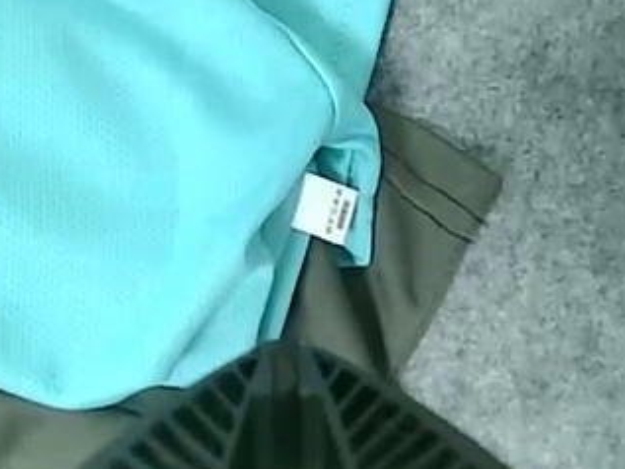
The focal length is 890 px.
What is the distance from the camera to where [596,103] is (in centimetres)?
21.2

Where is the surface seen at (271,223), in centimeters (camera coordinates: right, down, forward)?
(-0.9, -0.2, 19.0)

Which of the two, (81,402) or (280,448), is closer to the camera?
(280,448)

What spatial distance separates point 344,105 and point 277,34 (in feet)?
0.07

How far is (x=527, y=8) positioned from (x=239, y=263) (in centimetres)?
9.5

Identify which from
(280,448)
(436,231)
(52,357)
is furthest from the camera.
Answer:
(436,231)

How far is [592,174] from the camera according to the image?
213mm

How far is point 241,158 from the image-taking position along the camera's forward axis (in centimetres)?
18.3

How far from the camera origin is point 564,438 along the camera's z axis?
21.7 cm

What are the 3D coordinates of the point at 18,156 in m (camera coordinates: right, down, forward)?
(-0.057, -0.015, 0.177)

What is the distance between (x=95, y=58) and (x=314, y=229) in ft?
0.19

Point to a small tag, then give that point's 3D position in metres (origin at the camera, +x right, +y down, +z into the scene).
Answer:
[328,209], at (0.004, -0.005, 0.198)

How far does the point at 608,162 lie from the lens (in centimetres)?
21.2

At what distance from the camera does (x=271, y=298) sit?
0.20 metres

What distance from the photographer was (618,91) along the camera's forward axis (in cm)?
21.1

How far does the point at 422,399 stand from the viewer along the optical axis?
220mm

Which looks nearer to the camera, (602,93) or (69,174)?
(69,174)

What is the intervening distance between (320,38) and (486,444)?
10.7 centimetres
